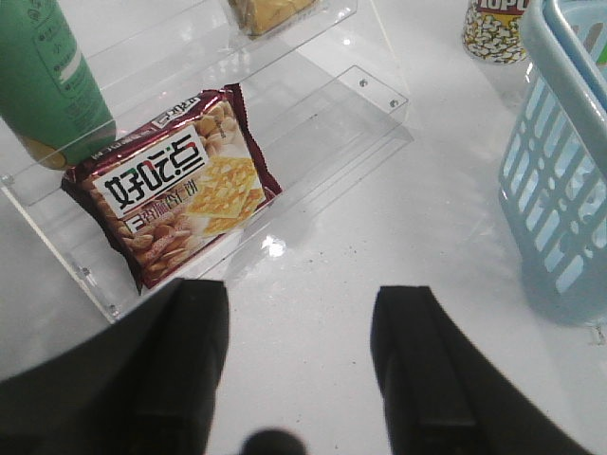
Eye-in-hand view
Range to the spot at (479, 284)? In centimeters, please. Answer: 40.0 cm
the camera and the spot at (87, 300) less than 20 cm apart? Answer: no
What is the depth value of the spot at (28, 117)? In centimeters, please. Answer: 30.4 cm
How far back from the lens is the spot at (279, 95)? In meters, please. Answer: 0.538 m
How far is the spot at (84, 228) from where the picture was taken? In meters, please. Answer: 0.438 m
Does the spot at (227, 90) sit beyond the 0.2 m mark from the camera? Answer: yes
